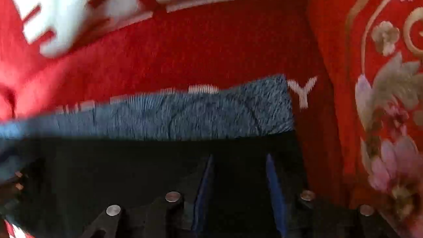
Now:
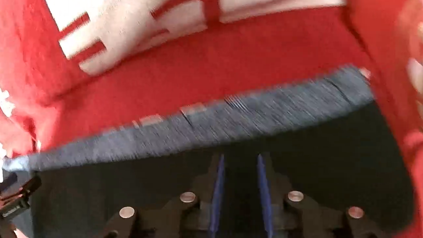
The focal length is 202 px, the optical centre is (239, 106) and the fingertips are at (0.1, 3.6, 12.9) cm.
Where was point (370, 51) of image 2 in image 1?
[322, 54]
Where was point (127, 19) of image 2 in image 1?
[69, 9]
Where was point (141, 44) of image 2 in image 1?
[88, 31]
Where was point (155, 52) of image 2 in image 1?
[103, 40]
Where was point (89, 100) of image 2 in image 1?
[49, 81]
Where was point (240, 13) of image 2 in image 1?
[182, 2]
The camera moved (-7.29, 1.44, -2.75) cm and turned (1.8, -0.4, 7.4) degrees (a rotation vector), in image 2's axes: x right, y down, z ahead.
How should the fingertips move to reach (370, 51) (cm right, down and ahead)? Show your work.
Match in image 1: (322, 54)
Lens distortion: too large to triangulate
Estimated depth ≈ 16.8 cm
Right of the camera ≈ 13.4 cm
Down from the camera ≈ -5.6 cm
From the fingertips = (right, down, depth) − fingertips = (13.4, -5.6, 16.8) − (0.1, 3.6, 12.9) = (13.3, -9.2, 3.9) cm
Would closing now pinch that exact spot? no
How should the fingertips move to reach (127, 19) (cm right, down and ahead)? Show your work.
Match in image 1: (69, 9)
Lens distortion: too large to triangulate
Estimated depth ≈ 16.4 cm
Right of the camera ≈ -11.1 cm
Down from the camera ≈ -8.6 cm
From the fingertips = (right, down, depth) − fingertips = (-11.1, -8.6, 16.4) − (0.1, 3.6, 12.9) = (-11.2, -12.2, 3.5) cm
Would closing now pinch that exact spot? no
